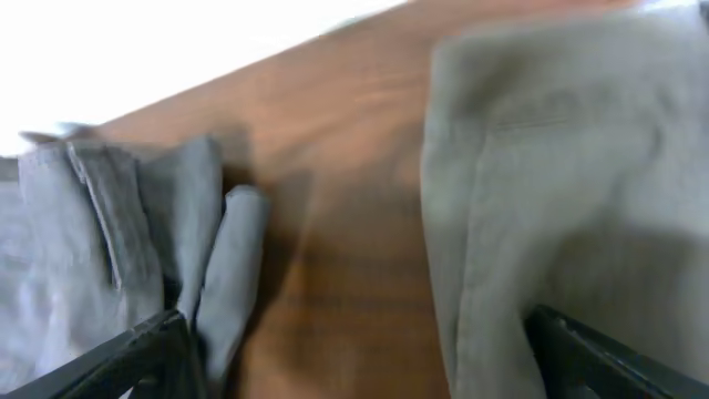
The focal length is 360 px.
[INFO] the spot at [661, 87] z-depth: 4.6 inches
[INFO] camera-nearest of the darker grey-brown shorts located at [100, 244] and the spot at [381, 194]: the darker grey-brown shorts located at [100, 244]
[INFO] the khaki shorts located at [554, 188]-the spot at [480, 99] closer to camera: the khaki shorts located at [554, 188]
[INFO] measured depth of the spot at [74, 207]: 4.4 inches
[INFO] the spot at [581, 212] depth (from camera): 4.5 inches
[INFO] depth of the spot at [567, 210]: 4.5 inches
